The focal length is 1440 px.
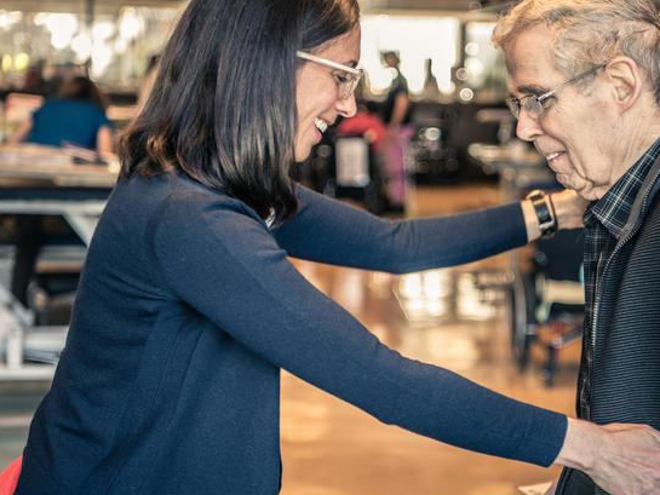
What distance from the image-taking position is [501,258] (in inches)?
424

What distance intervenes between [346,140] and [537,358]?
6.13 m

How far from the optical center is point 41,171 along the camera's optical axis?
4906 mm

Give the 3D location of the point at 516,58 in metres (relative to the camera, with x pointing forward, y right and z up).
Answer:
(1.66, 0.21, 0.21)

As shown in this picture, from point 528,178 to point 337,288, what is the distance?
1.31m

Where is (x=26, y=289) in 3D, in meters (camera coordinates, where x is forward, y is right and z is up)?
(5.34, -1.14, -0.16)

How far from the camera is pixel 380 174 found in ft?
45.6

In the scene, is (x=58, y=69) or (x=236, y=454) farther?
(x=58, y=69)

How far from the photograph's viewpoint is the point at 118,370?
4.96 feet

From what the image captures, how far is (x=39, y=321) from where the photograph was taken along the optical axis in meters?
6.06

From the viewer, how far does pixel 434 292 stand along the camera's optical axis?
29.1ft

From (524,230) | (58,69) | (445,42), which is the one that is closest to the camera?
(524,230)

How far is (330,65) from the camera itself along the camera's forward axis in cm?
157

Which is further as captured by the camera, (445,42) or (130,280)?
(445,42)

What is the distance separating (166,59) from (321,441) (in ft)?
11.3

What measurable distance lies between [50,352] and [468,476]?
1645mm

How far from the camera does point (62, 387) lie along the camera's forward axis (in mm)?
1581

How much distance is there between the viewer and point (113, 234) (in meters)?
1.50

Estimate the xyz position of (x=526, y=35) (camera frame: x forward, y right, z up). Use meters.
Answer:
(1.65, 0.22, 0.24)

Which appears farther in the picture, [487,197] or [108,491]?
[487,197]

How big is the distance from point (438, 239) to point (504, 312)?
5.94 meters

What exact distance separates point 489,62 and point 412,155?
532cm

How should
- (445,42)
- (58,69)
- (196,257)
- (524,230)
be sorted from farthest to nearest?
1. (445,42)
2. (58,69)
3. (524,230)
4. (196,257)
